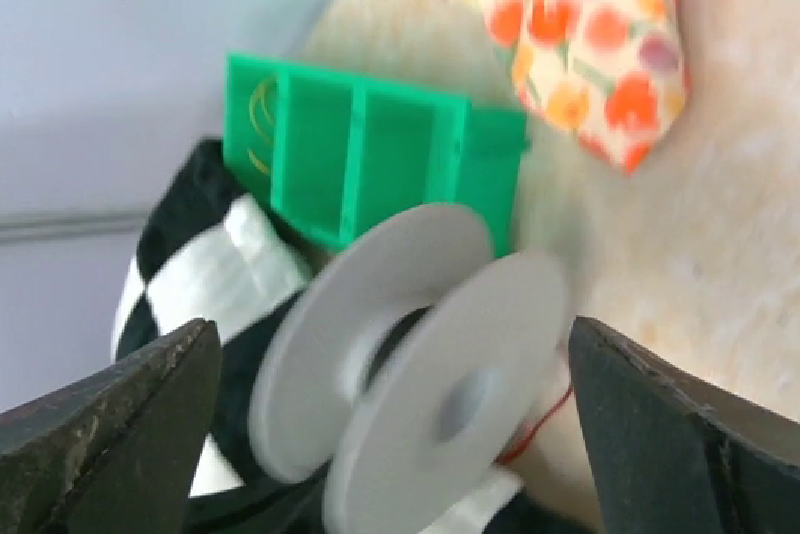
distance from camera to the green compartment bin at [351, 148]: 54.1cm.
end effector to the spool at [409, 364] axial: 7.7cm.
